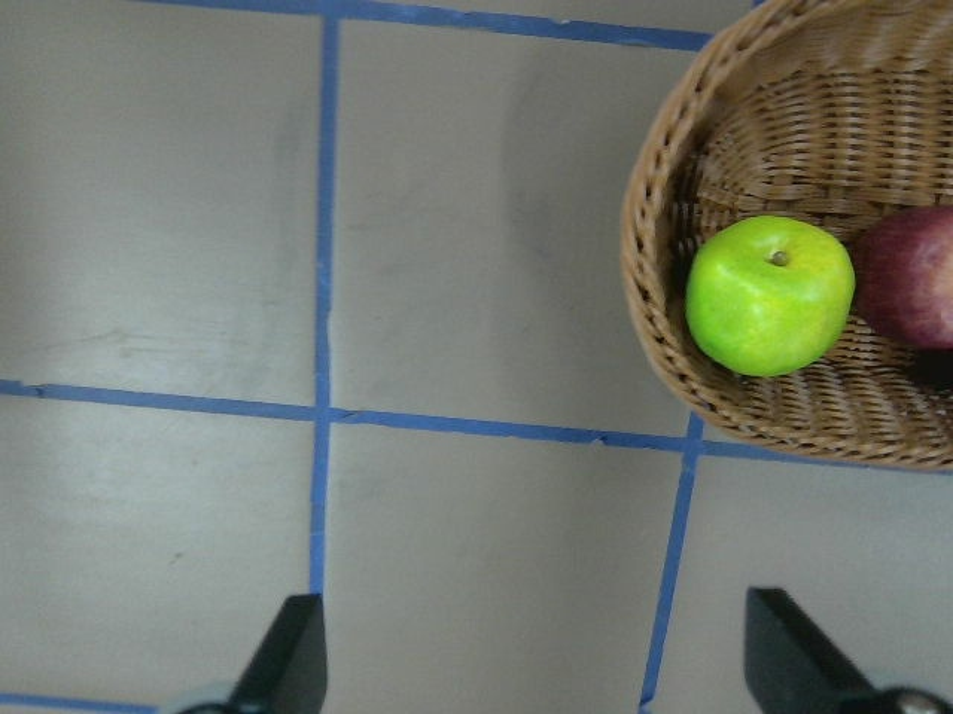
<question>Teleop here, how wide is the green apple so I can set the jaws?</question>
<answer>about 0.078 m</answer>
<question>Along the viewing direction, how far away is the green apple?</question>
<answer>about 0.332 m</answer>
